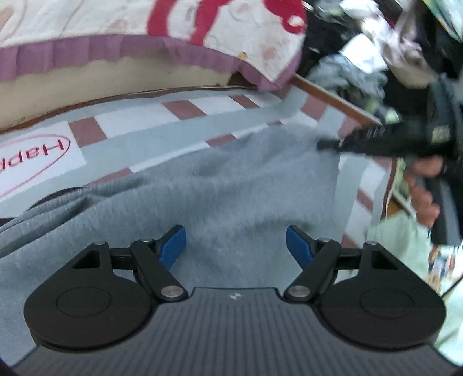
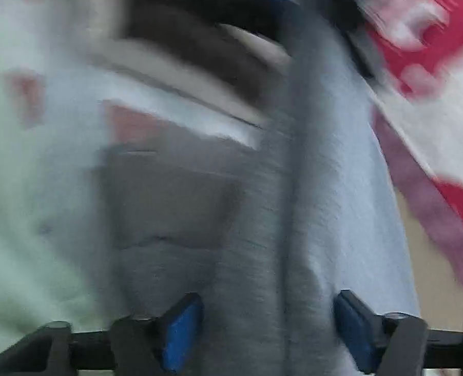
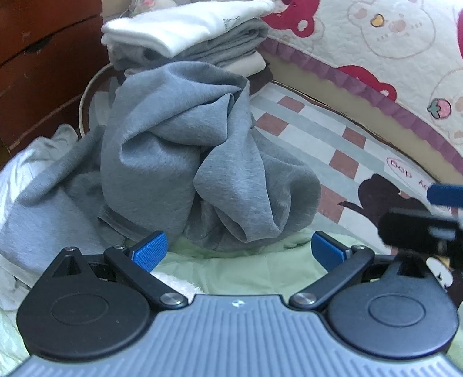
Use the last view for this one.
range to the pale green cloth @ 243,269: 334 mm
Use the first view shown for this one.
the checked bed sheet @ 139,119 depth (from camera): 326 mm
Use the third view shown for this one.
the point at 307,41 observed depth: 546 mm
